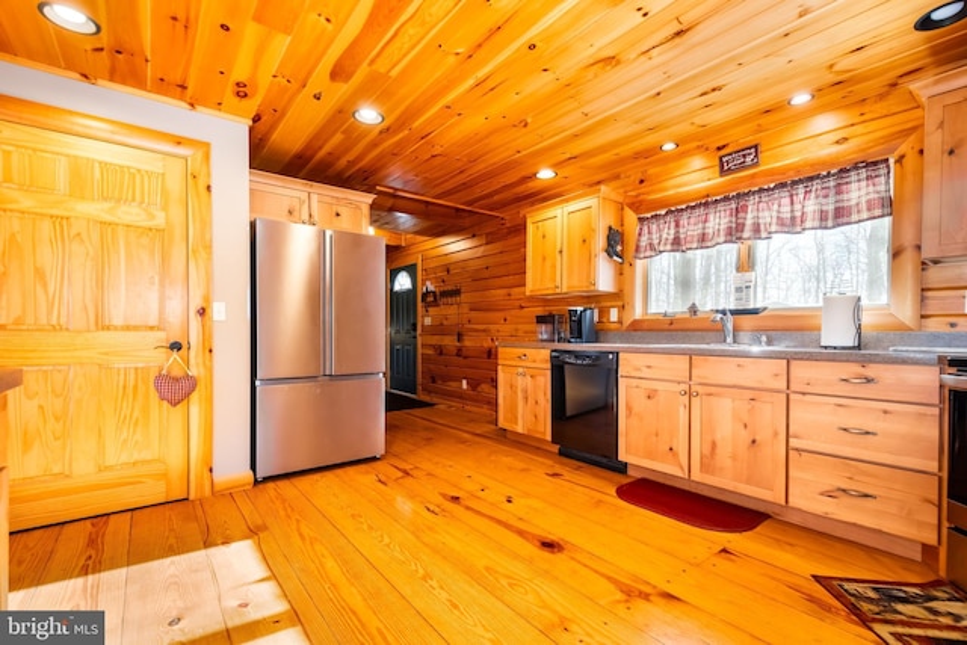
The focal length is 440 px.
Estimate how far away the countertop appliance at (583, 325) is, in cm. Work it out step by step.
Edges: (582, 307), (582, 342)
Physical size ≈ 31.4 cm
Size in the image = 342 - 307 = 35 px
Depth = focal length × physical size / size in the image = 440 × 31.4 / 35 = 394.7 cm
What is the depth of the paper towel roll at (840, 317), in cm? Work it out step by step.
Edges: (841, 293), (841, 349)
Physical size ≈ 30.9 cm
Size in the image = 349 - 293 = 56 px
Depth = focal length × physical size / size in the image = 440 × 30.9 / 56 = 242.8 cm
